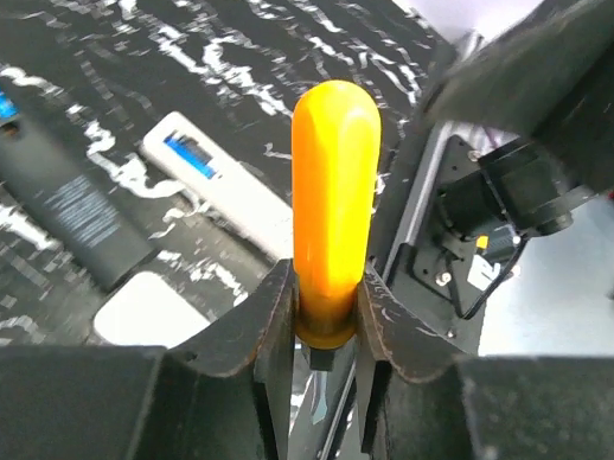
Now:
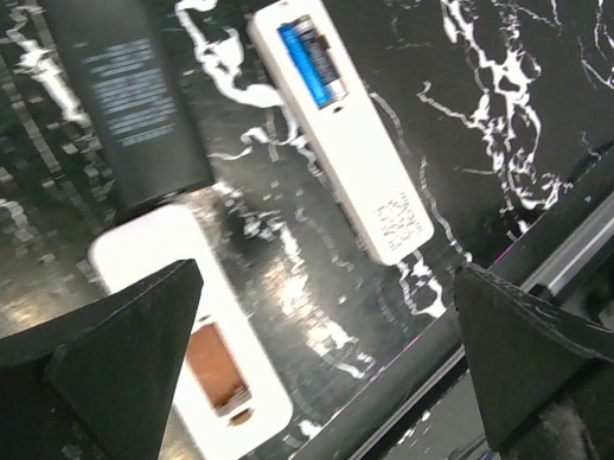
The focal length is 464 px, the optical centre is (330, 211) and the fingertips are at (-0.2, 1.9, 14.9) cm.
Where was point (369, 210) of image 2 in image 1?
[267, 231]
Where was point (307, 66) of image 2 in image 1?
[191, 157]
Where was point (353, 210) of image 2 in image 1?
[257, 238]
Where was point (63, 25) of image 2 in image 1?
[21, 186]
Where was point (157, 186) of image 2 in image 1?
[123, 265]
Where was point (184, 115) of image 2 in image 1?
[124, 214]
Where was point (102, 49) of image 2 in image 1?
[54, 191]
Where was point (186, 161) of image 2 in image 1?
[137, 242]
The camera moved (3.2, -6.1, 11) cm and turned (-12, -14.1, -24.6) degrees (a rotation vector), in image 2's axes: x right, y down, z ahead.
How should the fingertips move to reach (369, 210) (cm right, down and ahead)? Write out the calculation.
Same point in image 1: (267, 231)
Lens distortion: small
Without the rotation = (267, 231) rotated by (12, 14.1, 24.6) degrees = (397, 132)
Parallax in y = 132 - 210 = -78 px
Pixels from centre = 132 - 211 = -79 px
Depth = (focal length * move down - pixels from centre * move ahead) / parallax = (464 * (-6.1) - (-79) * 11) / (-78) = (-2830.4 - (-869)) / (-78) = -1961.4 / (-78) = 25.1 cm
Right of the camera = (x - centre x) * depth / focal length = (369 - 330) * 25.1 / 464 = 2.1 cm
Down from the camera = (y - centre y) * depth / focal length = (210 - 211) * 25.1 / 464 = -0.1 cm
Offset = (right, down, depth) - fingertips = (2.1, -0.1, 25.1) - (-0.2, 1.9, 14.9) = (2.3, -2.0, 10.2) cm
Would closing now pinch that exact spot? no
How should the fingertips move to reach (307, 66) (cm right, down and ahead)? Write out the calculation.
Same point in image 1: (191, 157)
Lens distortion: small
Without the rotation = (191, 157) rotated by (12, 14.1, 24.6) degrees = (358, 30)
Parallax in x = 358 - 307 = 51 px
Pixels from centre = 358 - 330 = 28 px
Depth = (focal length * move right - pixels from centre * move ahead) / parallax = (464 * 3.2 - 28 * 11) / 51 = (1484.8 - 308) / 51 = 1176.8 / 51 = 23.1 cm
Right of the camera = (x - centre x) * depth / focal length = (307 - 330) * 23.1 / 464 = -1.1 cm
Down from the camera = (y - centre y) * depth / focal length = (66 - 211) * 23.1 / 464 = -7.2 cm
Offset = (right, down, depth) - fingertips = (-1.1, -7.2, 23.1) - (-0.2, 1.9, 14.9) = (-0.9, -9.1, 8.2) cm
Would closing now pinch that exact spot? no
